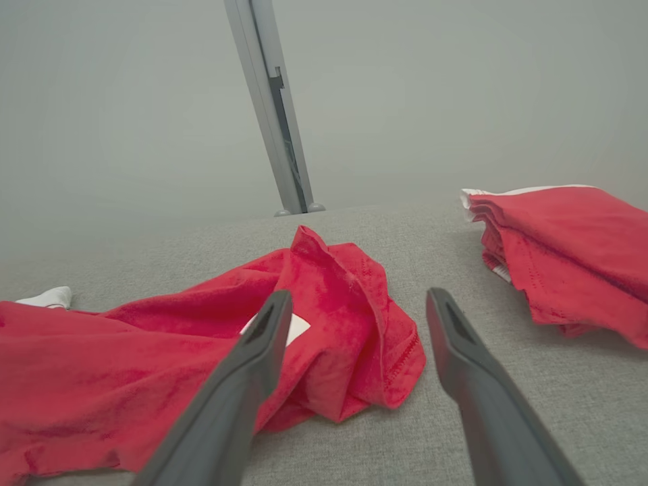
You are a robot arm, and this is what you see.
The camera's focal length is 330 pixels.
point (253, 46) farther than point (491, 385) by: 53.1 centimetres
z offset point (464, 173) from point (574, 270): 48.7 centimetres
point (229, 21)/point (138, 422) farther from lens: Point (229, 21)
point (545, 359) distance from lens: 19.3 centimetres
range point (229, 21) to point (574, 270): 61.7 centimetres
